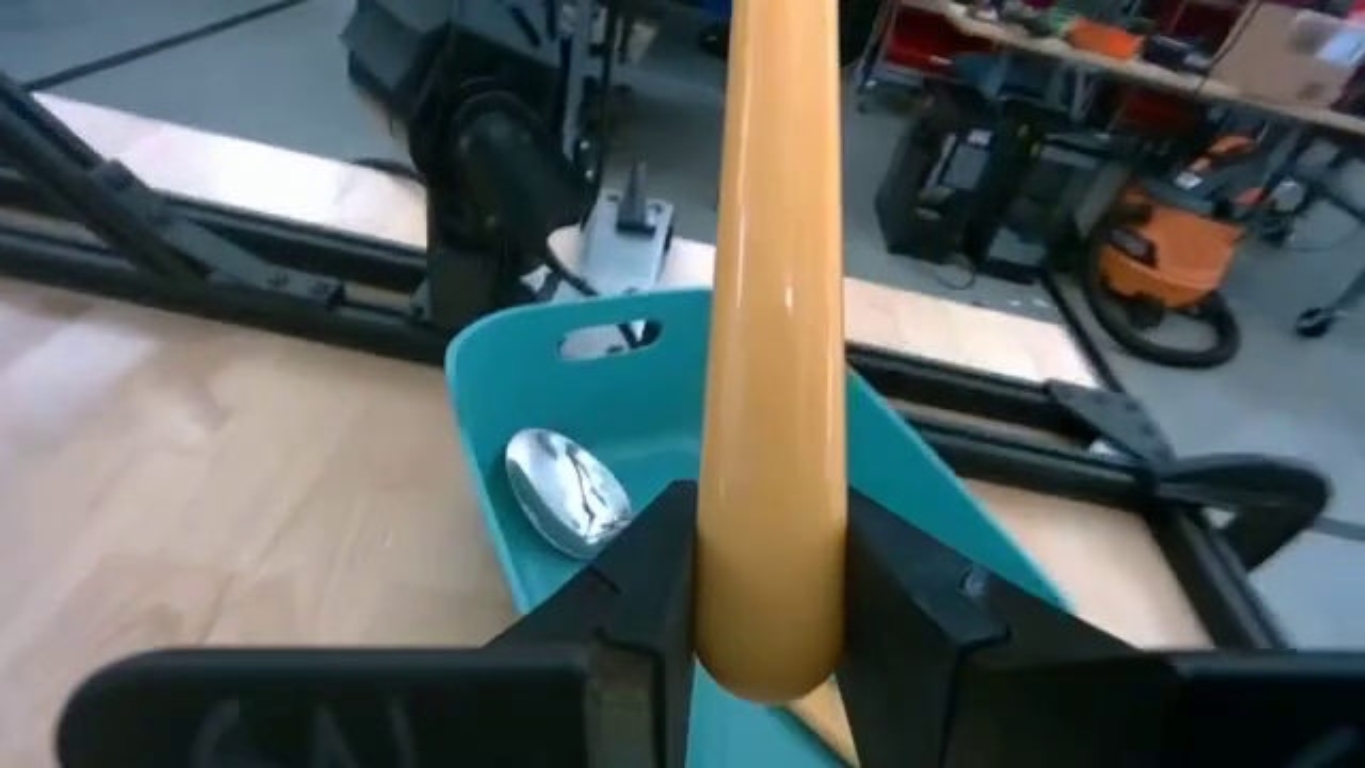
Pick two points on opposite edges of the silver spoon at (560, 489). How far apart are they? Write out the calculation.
Actual size ~ 3.6 cm
Endpoints: (529, 519), (596, 456)
Size in pixels = sqrt((596 - 529)**2 + (519 - 456)**2) = 92 px
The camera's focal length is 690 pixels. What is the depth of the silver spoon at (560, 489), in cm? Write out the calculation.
Depth = focal length * actual size / size in pixels = 690 * 3.6 / 92 = 27.0 cm
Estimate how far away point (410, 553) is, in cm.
25.9
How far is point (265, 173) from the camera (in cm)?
44.7
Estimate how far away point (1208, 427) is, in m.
2.060
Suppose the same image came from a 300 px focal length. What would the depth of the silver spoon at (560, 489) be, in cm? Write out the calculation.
Depth = focal length * actual size / size in pixels = 300 * 3.6 / 92 = 11.7 cm
